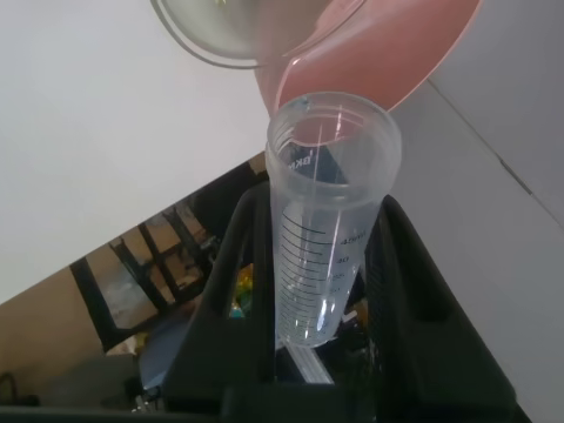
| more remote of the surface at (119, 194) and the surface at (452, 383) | the surface at (119, 194) |
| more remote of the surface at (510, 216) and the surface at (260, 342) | the surface at (510, 216) |
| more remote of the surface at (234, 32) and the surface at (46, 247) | the surface at (46, 247) |
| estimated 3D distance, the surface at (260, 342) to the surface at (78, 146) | 23.2 cm |
